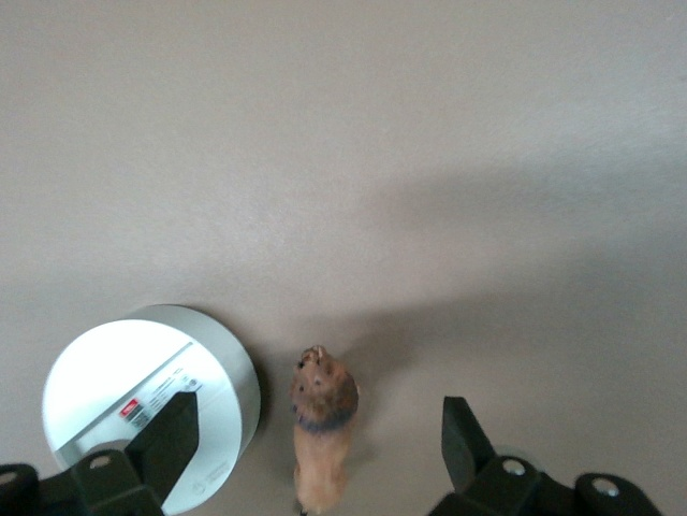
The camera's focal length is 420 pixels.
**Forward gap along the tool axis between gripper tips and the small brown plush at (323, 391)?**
0.024 meters.

